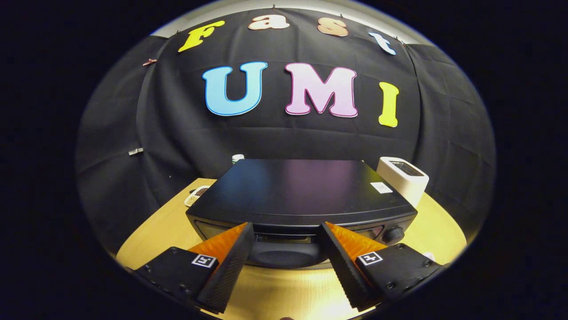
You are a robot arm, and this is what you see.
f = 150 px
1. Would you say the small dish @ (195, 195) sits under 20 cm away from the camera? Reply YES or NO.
NO
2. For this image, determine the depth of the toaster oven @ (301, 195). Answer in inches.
I'd say 7.9 in.
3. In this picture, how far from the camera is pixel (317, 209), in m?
Somewhere near 0.171 m.
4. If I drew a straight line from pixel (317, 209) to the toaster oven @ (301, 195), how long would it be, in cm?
Roughly 3.8 cm.
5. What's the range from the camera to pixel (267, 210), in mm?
Somewhere near 169 mm.
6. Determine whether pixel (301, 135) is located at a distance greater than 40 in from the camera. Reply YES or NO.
NO
